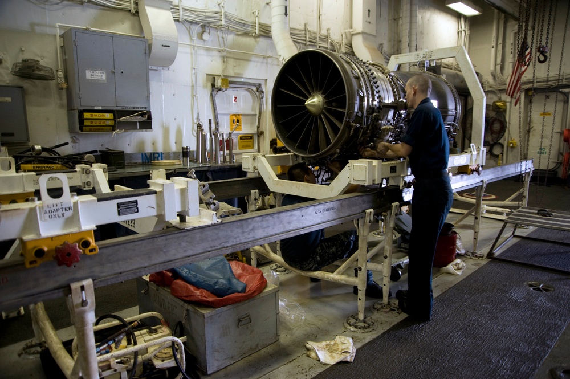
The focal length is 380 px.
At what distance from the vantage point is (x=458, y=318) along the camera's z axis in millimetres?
2578

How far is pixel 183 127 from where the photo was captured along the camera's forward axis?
193 inches

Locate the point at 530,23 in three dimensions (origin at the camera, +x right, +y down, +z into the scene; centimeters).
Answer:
(528, -356, 825)

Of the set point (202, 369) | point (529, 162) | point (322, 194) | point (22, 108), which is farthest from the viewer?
point (529, 162)

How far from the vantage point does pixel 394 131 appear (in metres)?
2.80

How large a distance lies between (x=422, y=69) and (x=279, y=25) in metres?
2.13

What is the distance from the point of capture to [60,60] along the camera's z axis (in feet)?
12.8

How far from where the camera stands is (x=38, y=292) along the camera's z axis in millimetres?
1214

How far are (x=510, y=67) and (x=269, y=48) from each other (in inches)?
239

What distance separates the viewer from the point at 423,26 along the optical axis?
7.88m

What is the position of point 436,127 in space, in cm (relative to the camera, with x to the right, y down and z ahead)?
(94, -39, 238)

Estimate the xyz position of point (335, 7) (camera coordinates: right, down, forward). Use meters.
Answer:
(0.83, -2.99, 6.30)

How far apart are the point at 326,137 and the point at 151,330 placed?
160 cm

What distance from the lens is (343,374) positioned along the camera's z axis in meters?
2.02

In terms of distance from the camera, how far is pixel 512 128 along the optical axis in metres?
8.60

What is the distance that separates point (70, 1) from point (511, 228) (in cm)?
563

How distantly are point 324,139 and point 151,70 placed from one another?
2.83 meters

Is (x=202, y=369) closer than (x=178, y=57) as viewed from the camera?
Yes

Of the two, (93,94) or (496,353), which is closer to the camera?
(496,353)

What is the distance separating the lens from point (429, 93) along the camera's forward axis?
8.41ft

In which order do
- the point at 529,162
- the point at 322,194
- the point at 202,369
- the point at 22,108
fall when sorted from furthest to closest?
the point at 529,162
the point at 22,108
the point at 322,194
the point at 202,369

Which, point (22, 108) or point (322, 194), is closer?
point (322, 194)

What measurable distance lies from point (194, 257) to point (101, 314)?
159cm
